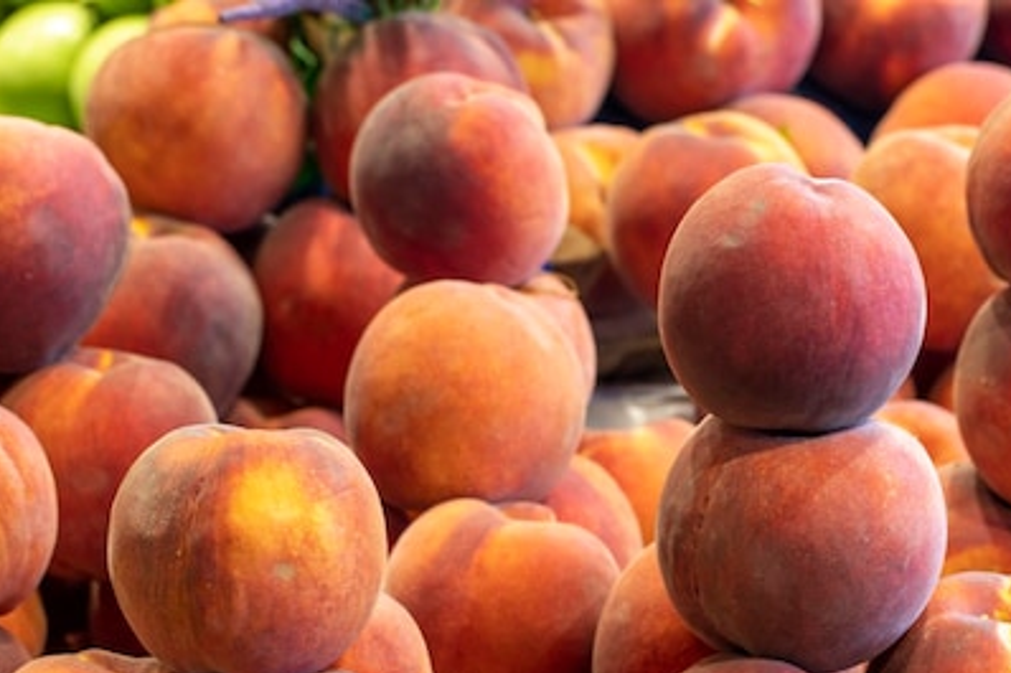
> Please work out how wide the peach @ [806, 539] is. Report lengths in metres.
0.076 m
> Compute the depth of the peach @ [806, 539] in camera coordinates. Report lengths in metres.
0.792 m
